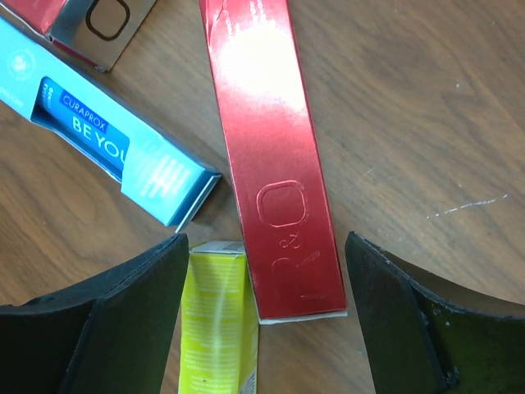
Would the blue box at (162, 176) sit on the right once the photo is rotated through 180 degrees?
Yes.
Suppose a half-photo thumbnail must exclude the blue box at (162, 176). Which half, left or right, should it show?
Right.
